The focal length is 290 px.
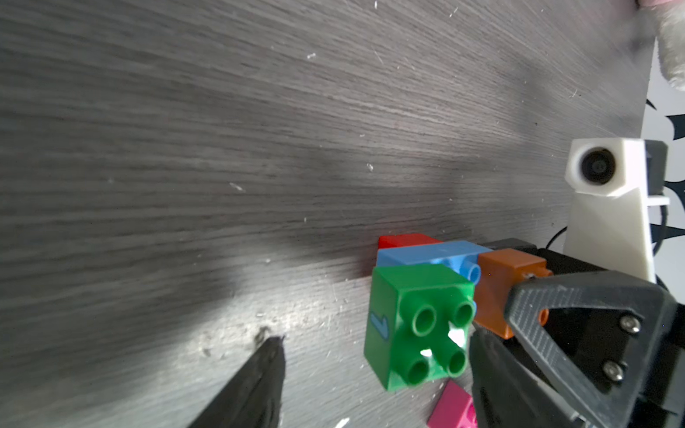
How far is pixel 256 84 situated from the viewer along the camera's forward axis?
0.106 meters

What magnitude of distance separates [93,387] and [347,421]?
11.1 centimetres

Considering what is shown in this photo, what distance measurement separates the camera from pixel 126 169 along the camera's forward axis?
0.093 m

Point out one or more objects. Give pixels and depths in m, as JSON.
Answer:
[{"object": "green brick", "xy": [420, 325], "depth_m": 0.094}]

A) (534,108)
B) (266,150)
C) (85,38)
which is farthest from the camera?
(534,108)

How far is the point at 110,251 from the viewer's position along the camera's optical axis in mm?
95

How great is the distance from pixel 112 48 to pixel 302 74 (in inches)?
2.22

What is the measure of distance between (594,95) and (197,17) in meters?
0.389

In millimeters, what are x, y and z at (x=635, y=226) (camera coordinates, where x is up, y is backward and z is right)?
(-7, -144, 159)

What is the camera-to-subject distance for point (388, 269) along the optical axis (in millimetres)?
107

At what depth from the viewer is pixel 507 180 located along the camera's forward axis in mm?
210

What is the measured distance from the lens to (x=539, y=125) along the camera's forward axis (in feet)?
0.743

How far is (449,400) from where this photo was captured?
20.0 centimetres

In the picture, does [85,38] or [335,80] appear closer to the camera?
[85,38]

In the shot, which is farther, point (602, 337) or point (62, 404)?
point (602, 337)

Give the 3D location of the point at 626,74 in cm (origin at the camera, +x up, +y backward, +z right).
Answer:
(18.0, -35.1, 39.3)

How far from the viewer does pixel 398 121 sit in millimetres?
143

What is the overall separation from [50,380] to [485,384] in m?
0.122
